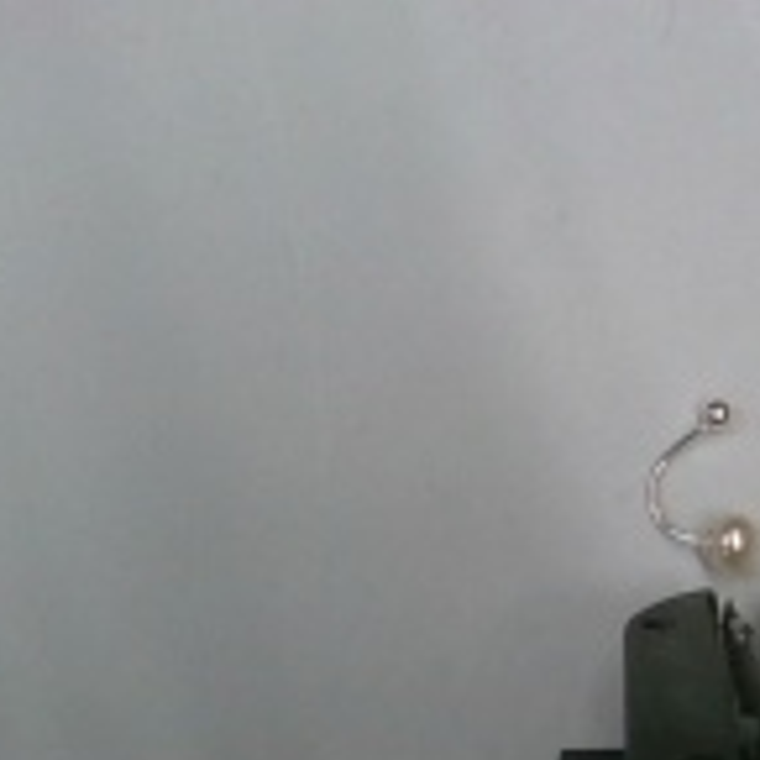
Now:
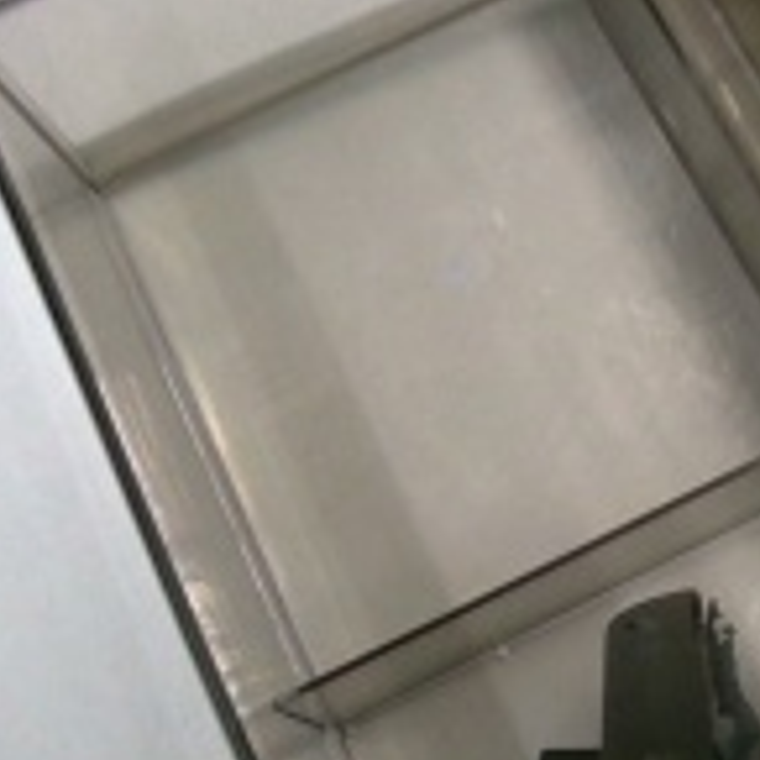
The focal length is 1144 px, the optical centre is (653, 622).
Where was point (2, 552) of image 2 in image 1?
[727, 91]
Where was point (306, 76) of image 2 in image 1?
out of view
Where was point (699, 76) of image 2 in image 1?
out of view
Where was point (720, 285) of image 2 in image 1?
out of view
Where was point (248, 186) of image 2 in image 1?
out of view
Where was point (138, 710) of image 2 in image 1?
out of view
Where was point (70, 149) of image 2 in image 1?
out of view
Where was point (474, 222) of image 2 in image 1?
out of view
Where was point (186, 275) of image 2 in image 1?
out of view
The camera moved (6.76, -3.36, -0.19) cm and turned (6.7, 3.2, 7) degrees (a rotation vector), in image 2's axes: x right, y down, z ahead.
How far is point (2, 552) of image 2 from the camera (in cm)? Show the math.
Same point in image 1: (727, 91)
Lens distortion: small
Corrected for the turn = (727, 91) rotated by (-6.7, -3.2, -7) degrees = (607, 245)
Parallax in x = 607 - 2 = 605 px
Pixels from centre = 607 - 653 = -46 px
Depth = (focal length * move right - pixels from centre * move ahead) / parallax = (1144 * 6.76 - (-46) * (-0.19)) / 605 = (7733.44 - 8.74) / 605 = 7724.7 / 605 = 12.8 cm
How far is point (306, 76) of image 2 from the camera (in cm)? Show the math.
Same point in image 1: out of view, so can't triangulate
Estimated depth ≈ 13.8 cm
